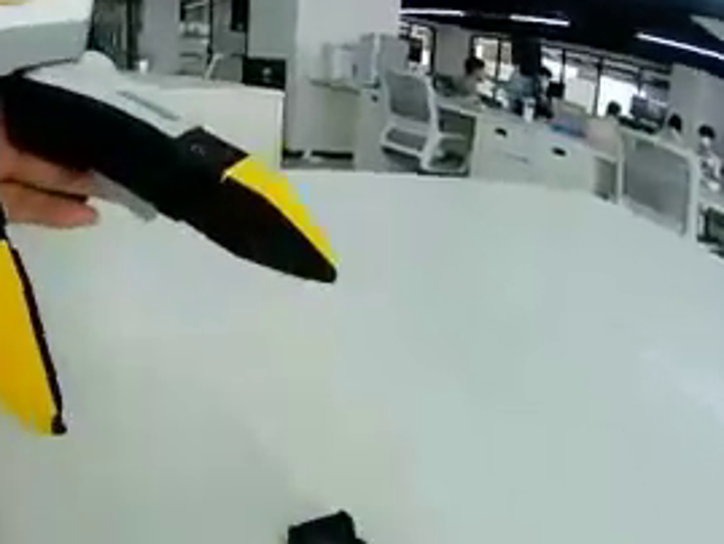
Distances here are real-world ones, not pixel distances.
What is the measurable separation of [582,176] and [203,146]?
269.4 cm

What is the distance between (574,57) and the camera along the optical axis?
4.988m

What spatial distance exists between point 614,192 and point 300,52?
3.055 meters

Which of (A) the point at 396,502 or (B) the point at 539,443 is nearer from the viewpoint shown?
(A) the point at 396,502

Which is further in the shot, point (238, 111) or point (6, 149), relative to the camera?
point (238, 111)

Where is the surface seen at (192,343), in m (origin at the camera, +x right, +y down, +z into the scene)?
(-0.079, 0.033, 0.257)

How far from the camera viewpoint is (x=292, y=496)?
0.174 metres

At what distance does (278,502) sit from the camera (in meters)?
0.171

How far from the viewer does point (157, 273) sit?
1.080 ft

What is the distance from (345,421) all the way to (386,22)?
510.7 cm

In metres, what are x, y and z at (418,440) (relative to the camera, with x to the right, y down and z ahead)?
(0.024, 0.065, 0.218)

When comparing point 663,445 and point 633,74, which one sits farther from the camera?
point 633,74

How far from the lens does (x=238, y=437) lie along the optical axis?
0.198 metres

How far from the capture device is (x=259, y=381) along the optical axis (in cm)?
23.6

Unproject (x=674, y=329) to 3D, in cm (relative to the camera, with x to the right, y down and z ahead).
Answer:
(26.4, 3.3, 42.2)

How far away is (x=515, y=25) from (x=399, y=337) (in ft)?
18.542

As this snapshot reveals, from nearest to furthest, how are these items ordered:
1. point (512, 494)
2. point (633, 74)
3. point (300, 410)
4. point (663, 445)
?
point (512, 494) → point (300, 410) → point (663, 445) → point (633, 74)

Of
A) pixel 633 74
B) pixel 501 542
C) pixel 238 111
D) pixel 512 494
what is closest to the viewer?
pixel 501 542

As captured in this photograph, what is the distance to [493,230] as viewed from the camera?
58.5 centimetres

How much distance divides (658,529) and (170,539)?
0.187 meters

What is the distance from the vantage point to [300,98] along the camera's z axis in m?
4.691

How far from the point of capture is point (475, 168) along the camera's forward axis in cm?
309.7

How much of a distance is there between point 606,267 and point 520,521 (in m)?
0.423
